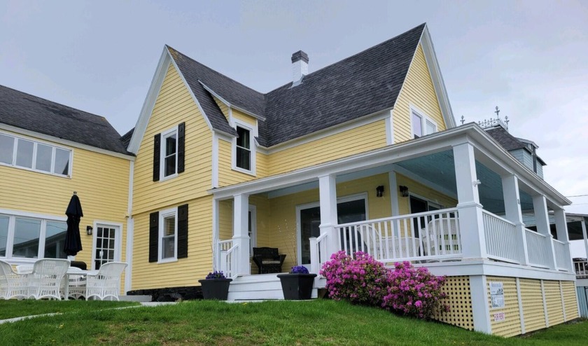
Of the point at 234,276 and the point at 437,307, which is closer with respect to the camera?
the point at 437,307

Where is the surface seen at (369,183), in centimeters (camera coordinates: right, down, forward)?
(188, 25, 1205)

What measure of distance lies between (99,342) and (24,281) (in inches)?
207

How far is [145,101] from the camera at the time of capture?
15.3 m

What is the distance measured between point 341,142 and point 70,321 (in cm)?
844

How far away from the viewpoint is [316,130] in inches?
525

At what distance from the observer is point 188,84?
14086 mm

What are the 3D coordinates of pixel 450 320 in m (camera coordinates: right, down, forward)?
(2.55, 2.40, 7.86)

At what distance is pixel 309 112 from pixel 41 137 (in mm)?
7522

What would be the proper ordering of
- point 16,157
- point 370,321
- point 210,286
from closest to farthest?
point 370,321 → point 210,286 → point 16,157

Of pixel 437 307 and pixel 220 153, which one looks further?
pixel 220 153

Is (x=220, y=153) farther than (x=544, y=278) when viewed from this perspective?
Yes

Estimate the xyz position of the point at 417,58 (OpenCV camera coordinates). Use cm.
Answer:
(362, -336, 1418)

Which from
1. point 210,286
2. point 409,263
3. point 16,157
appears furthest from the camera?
point 16,157

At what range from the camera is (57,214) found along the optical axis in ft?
43.8

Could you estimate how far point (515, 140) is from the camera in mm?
21828

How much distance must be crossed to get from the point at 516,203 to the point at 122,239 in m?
11.0

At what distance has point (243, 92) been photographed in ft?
54.6

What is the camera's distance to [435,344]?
5992 mm

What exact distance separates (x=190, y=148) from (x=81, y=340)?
896 centimetres

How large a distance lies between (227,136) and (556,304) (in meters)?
9.30

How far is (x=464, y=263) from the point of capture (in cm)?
779

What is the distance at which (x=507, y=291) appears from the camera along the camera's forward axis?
8.55 meters
